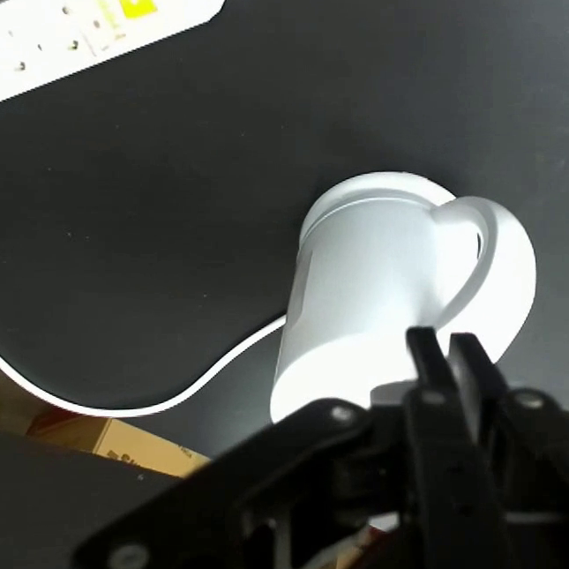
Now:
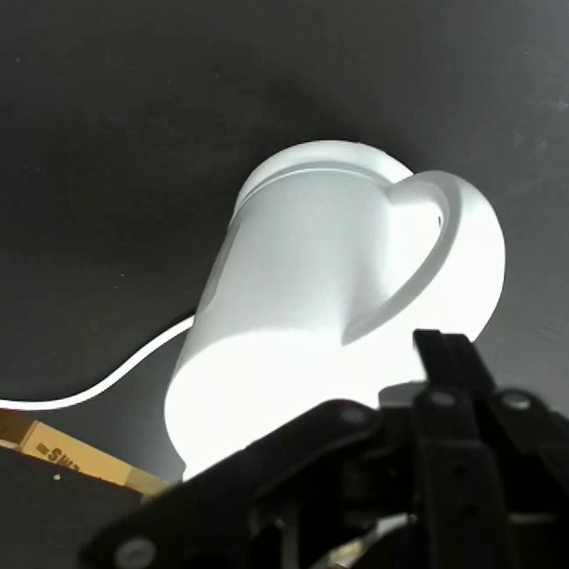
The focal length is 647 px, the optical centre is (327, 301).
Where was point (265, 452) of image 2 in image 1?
on the gripper
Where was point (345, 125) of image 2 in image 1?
[393, 158]
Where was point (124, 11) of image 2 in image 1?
[206, 81]
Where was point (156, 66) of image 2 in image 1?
[233, 123]
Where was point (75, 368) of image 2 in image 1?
[166, 376]
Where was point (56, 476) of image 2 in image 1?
[139, 477]
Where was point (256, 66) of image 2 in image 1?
[316, 117]
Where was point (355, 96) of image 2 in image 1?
[399, 134]
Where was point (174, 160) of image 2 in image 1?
[248, 196]
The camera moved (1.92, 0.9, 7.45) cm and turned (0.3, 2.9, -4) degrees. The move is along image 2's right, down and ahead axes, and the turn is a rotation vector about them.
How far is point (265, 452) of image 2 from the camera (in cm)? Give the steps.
Same point in image 1: it moves with the camera, so can't triangulate
Depth ~ 10.9 cm
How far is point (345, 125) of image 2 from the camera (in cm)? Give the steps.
Same point in image 1: (393, 158)
Lens distortion: small
Corrected for the turn = (393, 158) rotated by (-0.3, -2.9, 4) degrees = (370, 166)
Parallax in y = 166 - 125 = 41 px
Pixels from centre = 166 - 301 = -135 px
Depth = (focal length * move down - pixels from centre * move ahead) / parallax = (647 * 0.9 - (-135) * 7.45) / 41 = (582.3 - (-1005.75)) / 41 = 1588.05 / 41 = 38.7 cm
